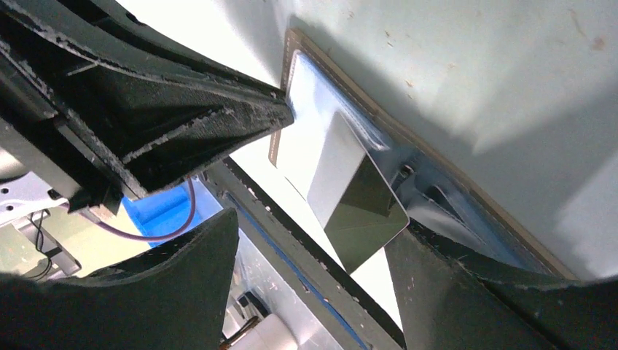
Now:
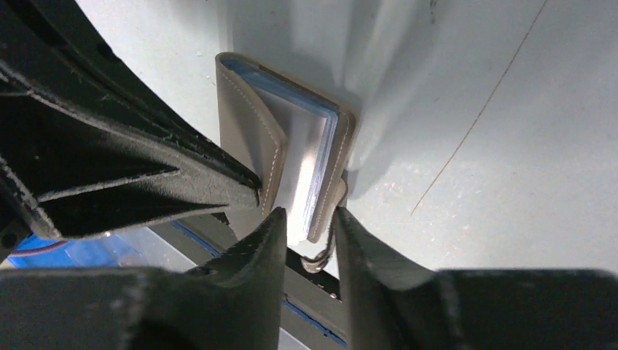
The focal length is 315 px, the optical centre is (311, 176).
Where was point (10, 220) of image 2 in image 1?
moved
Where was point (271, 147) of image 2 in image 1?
moved
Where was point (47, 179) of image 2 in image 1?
moved
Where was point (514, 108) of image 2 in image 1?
out of view
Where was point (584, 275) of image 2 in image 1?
on the gripper
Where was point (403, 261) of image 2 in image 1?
on the gripper
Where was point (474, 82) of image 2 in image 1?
out of view
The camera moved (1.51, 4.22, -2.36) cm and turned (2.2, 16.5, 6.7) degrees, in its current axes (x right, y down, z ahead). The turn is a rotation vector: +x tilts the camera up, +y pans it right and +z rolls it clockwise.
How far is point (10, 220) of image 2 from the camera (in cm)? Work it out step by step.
Match in image 1: it moved, so can't triangulate
Depth by eye ≈ 11.5 cm
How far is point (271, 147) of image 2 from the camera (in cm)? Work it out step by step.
Match in image 1: it moved, so can't triangulate
Depth by eye ≈ 13.0 cm
